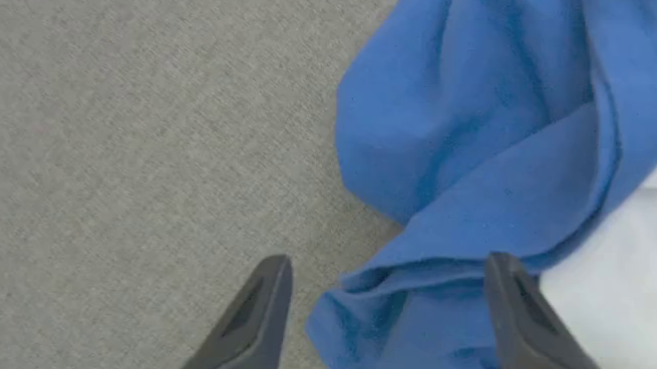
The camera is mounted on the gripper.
Input: Out of the spot at (84, 291) and the garment at (533, 93), which one is the farther away?
Output: The spot at (84, 291).
Input: Give me the depth of the spot at (229, 162). Measure in cm.
Output: 20.1 cm.
Input: Relative to the camera, is the spot at (481, 41) farther off than the spot at (291, 30)? Answer yes or no.
Output: No.
Input: How much distance separates the camera from the spot at (439, 83) in cm?
Output: 15.6 cm.
Input: Calculate the distance from the spot at (439, 83) to the garment at (533, 93). Measure in cm.
Output: 2.9 cm.
